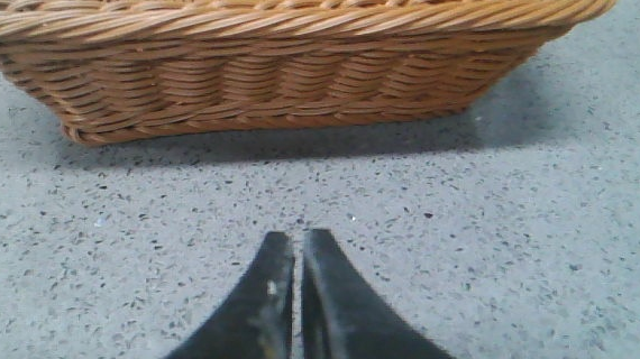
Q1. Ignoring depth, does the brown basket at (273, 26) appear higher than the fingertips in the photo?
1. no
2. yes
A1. 2

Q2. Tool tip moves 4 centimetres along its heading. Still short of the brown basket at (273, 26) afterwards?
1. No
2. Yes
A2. 2

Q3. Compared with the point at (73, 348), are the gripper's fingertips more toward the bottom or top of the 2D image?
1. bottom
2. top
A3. 2

